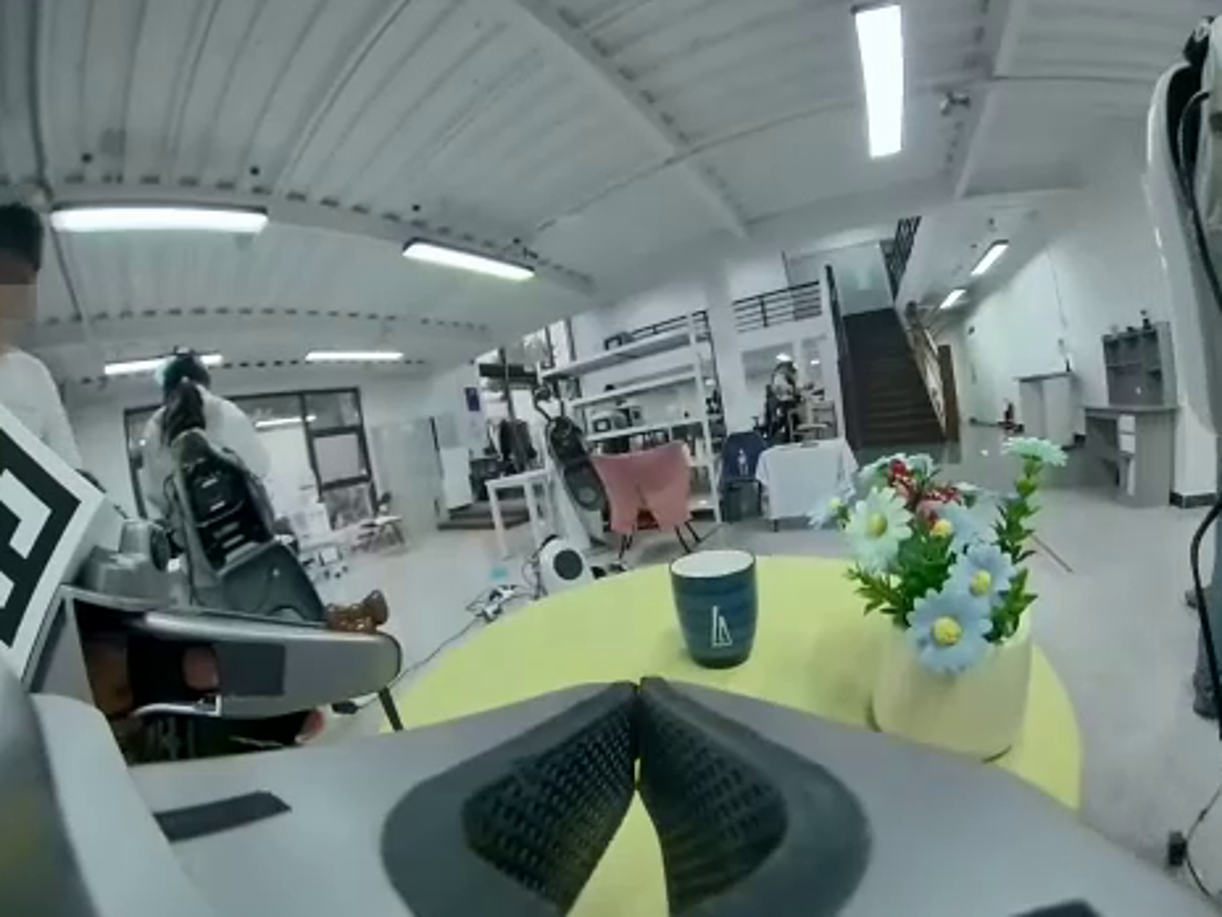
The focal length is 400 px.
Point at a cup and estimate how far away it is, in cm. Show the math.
Pixel: (712, 604)
Edge pixels: (675, 608), (757, 608)
Size in the image = 757 − 675 = 82 px
Physical size ≈ 7.4 cm
Distance from the camera = focal length × physical size / size in the image = 400 × 7.4 / 82 = 36.1 cm
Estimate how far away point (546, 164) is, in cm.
245.4
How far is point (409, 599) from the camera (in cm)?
328.0
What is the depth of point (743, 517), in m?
3.927
